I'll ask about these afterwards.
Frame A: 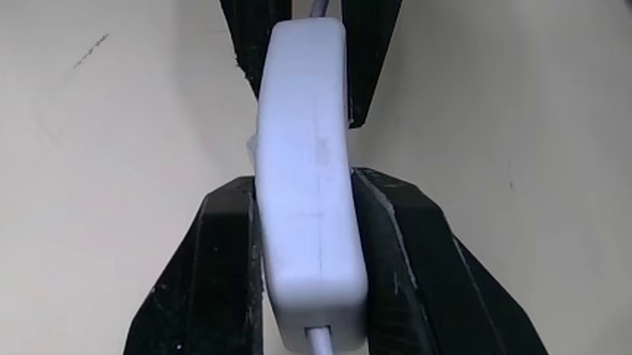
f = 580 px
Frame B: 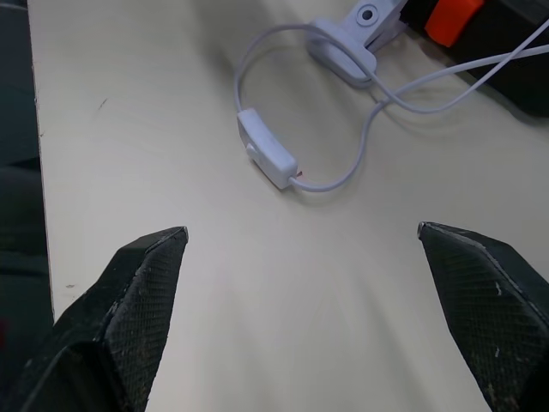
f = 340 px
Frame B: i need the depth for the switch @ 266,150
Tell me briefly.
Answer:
About 21.6 cm.
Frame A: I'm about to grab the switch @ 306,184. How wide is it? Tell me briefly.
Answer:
Close to 1.3 cm.
